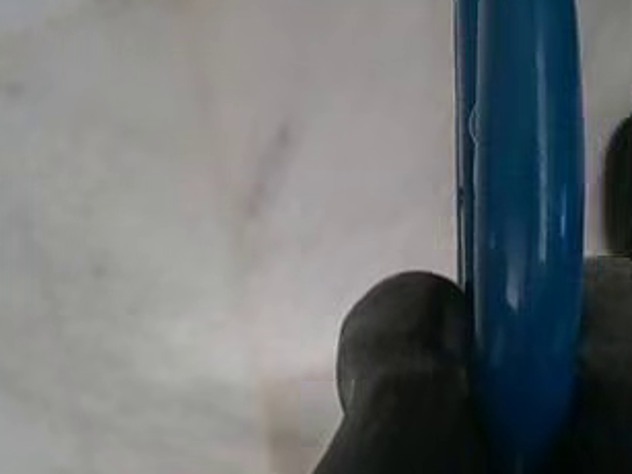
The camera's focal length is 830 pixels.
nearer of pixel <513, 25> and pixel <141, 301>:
pixel <513, 25>
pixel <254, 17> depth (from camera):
64.3 cm
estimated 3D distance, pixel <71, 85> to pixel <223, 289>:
19.8 cm
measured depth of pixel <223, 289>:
68.0 cm
